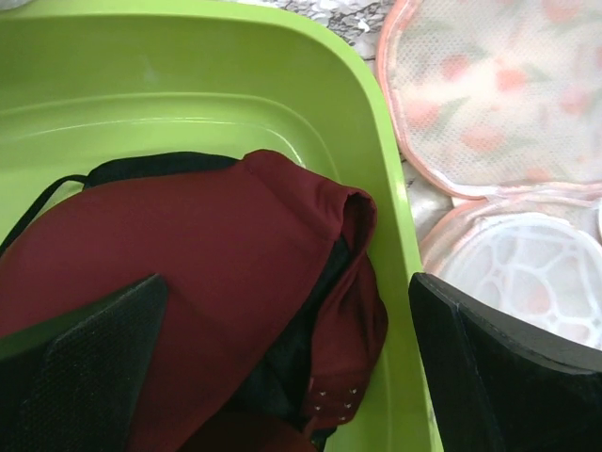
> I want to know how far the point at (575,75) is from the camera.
30.2 centimetres
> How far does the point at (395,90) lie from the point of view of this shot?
27.8 centimetres
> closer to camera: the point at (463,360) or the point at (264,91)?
the point at (463,360)
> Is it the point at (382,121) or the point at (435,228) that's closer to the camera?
the point at (382,121)
